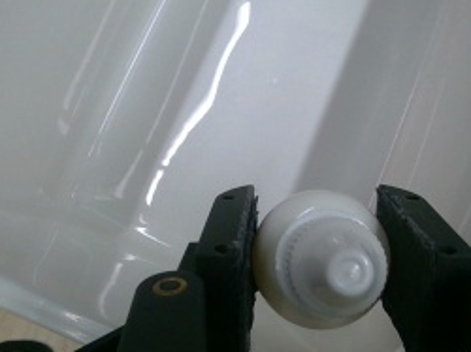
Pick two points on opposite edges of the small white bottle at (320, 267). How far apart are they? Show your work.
Physical span: about 3.0 cm
Endpoints: (320, 191), (320, 328)
Apparent span = 328 - 191 = 137 px
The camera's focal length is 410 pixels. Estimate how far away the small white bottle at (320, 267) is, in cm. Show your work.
Depth = focal length * physical span / apparent span = 410 * 3.0 / 137 = 9.0 cm
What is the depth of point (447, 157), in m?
0.220
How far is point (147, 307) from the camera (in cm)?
6.4
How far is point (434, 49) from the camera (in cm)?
23.0
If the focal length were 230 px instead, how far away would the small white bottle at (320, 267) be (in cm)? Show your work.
Depth = focal length * physical span / apparent span = 230 * 3.0 / 137 = 5.0 cm
